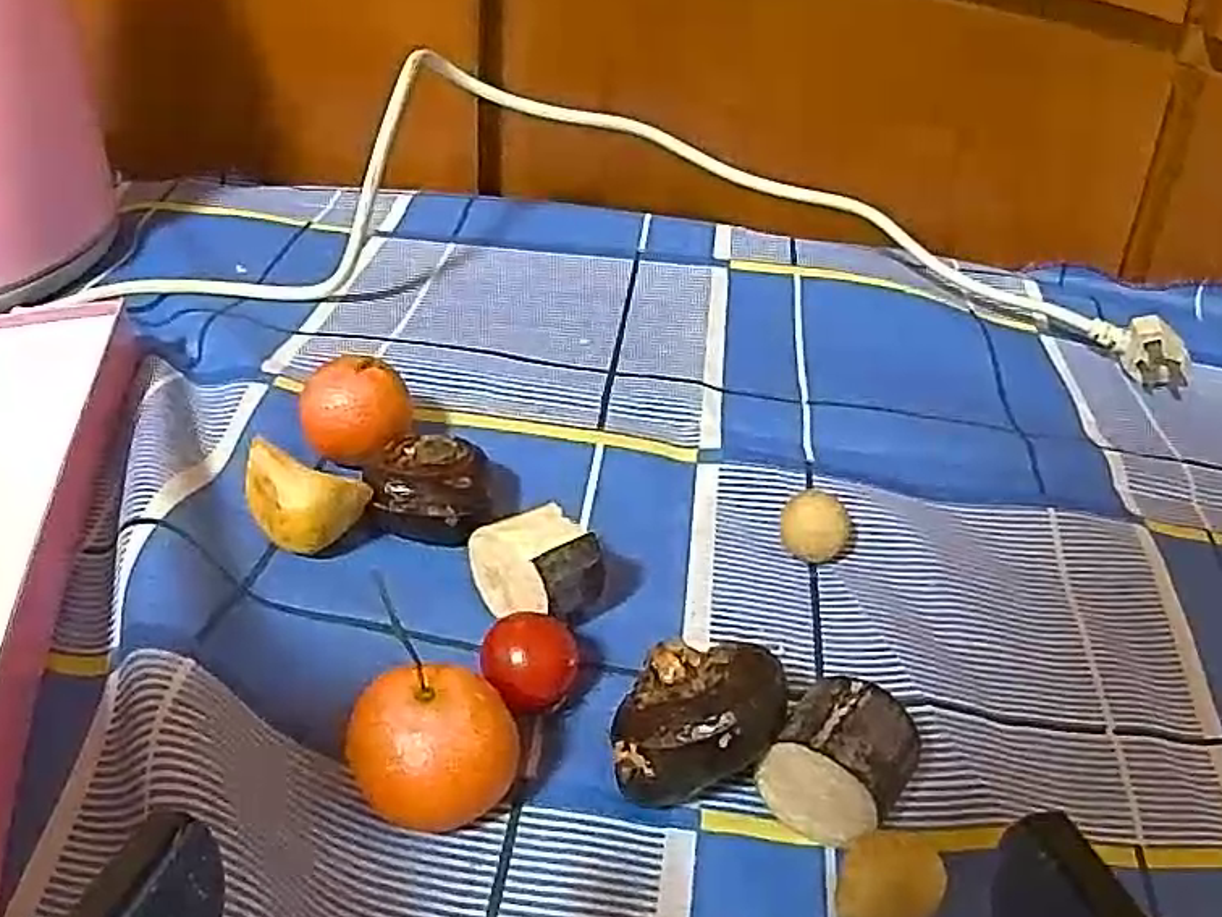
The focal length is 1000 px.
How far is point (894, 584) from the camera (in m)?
0.318
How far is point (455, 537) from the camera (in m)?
0.310
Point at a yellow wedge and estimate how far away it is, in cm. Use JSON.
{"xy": [299, 502], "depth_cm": 28.8}
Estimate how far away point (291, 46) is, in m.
0.501
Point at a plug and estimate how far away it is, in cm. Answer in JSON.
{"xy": [1153, 348], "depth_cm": 43.0}
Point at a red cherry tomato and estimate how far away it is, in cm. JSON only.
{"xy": [530, 659], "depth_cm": 25.7}
